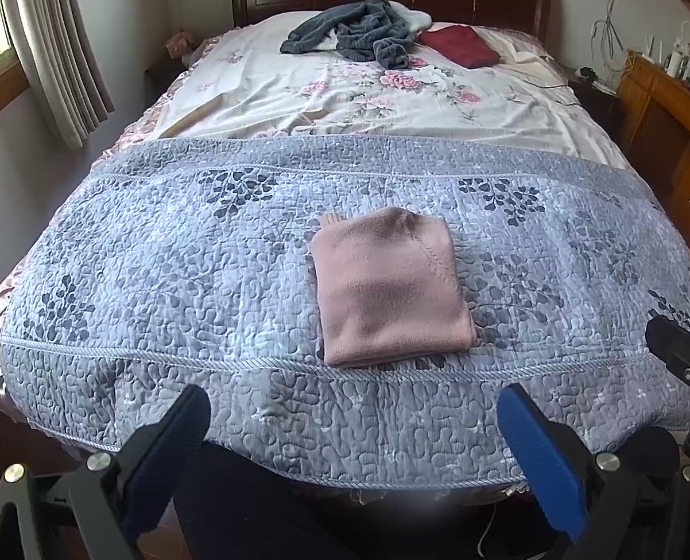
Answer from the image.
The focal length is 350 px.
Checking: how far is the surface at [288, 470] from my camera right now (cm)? Close to 38.7cm.
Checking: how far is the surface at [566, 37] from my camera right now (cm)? Close to 150.9cm.
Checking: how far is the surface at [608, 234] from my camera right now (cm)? Close to 62.0cm.
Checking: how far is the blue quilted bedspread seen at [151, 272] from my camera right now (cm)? Close to 56.9cm.
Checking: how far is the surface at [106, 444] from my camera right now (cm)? Close to 40.7cm.
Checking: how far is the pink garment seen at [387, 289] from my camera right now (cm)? Close to 50.1cm.
